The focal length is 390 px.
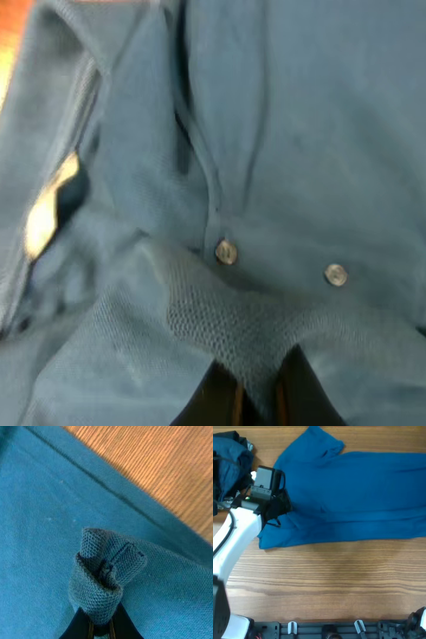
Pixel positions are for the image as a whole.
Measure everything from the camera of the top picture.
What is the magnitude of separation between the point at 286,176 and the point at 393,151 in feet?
0.206

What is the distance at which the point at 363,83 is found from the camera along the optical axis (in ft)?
0.653

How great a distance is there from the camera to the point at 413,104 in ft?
0.665

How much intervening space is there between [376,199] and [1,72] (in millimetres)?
191

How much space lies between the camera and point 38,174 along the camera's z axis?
0.183 metres

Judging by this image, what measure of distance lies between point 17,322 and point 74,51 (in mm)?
124

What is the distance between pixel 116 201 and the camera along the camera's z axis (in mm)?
177

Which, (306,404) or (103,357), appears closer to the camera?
(306,404)

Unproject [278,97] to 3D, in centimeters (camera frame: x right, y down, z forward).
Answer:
(3.4, -5.9, 19.4)

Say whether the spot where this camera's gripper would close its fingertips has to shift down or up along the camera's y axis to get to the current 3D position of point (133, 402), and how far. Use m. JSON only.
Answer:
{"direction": "down", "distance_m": 0.047}

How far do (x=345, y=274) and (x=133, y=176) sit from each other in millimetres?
113

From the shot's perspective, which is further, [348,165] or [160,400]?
[348,165]

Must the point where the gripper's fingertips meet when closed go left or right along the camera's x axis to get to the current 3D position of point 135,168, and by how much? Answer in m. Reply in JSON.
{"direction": "left", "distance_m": 0.045}

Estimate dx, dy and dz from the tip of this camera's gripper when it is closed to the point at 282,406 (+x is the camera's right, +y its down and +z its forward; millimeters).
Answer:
(-1, -2, -32)

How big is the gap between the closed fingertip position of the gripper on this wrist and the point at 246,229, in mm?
97

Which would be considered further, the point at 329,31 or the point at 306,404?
the point at 329,31

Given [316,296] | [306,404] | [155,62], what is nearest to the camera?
[306,404]

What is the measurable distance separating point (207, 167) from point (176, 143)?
0.019 metres

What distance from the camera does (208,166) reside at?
184mm

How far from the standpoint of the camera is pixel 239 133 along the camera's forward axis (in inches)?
7.44

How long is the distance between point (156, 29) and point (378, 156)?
0.125 meters

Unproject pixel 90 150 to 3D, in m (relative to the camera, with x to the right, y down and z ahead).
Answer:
(-0.055, -0.029, 0.186)

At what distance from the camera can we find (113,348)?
0.169 meters

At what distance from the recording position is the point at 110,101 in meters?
0.168

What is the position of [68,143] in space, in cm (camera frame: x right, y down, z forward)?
(-6.5, -3.2, 18.5)

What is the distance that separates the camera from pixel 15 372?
16.6cm

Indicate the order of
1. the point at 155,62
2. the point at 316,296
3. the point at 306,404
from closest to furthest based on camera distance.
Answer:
the point at 306,404 → the point at 155,62 → the point at 316,296
